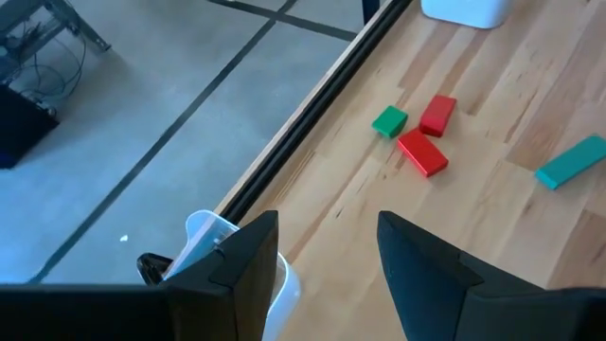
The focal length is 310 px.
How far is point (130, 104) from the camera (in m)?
2.083
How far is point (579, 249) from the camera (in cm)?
29.6
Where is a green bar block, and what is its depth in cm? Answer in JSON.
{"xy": [581, 156], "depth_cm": 31.9}
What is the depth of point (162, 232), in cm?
151.6
